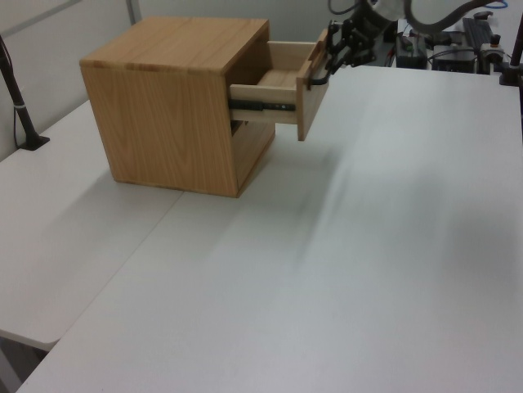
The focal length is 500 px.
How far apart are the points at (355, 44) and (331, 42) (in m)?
0.05
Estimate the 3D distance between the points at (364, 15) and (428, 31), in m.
0.17
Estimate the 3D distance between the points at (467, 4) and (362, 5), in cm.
24.3
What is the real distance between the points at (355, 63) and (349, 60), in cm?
1.6
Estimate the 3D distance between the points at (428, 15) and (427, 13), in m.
0.003
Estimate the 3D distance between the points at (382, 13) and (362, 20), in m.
0.04
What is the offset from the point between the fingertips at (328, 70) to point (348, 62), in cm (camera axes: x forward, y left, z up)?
-3.1, -4.1, 0.9
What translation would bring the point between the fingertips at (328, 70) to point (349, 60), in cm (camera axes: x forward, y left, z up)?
-3.4, -4.2, 1.2
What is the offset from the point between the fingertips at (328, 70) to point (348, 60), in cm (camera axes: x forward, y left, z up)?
-3.9, -3.9, 1.0
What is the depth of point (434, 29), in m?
0.90
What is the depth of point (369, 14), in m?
1.02
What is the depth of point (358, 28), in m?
1.05
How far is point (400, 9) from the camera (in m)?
1.00
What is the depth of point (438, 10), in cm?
86.9
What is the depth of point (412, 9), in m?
0.89
